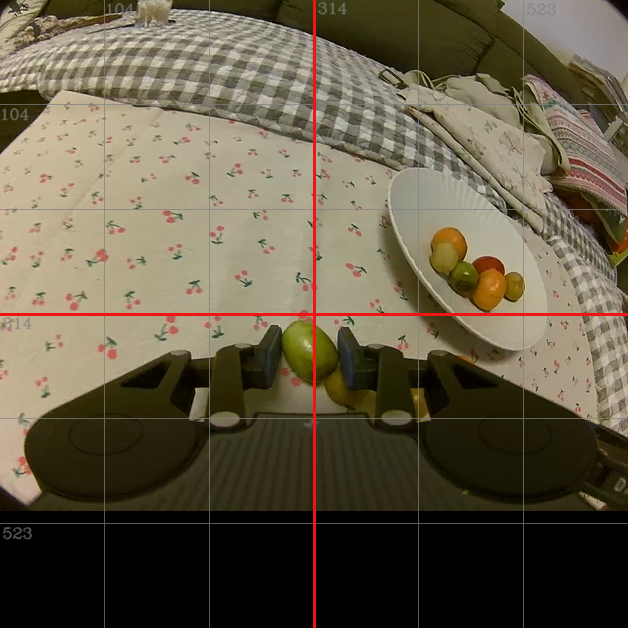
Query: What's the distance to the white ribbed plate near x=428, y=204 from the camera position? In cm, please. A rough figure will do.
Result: about 29 cm
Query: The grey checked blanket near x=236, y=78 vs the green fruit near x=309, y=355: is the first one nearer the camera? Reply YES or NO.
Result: NO
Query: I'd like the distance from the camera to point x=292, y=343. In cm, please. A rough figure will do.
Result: about 15 cm
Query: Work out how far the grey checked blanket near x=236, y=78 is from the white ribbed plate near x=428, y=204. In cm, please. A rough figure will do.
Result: about 27 cm
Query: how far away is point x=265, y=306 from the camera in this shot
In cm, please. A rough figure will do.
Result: about 19 cm
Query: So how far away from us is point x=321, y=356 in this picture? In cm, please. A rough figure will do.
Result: about 15 cm
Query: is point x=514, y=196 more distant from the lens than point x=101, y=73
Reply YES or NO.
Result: YES
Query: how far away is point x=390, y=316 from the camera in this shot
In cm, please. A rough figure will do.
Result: about 22 cm
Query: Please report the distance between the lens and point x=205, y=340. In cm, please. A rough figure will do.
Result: about 16 cm
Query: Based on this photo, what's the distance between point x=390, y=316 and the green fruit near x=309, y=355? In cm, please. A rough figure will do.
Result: about 9 cm
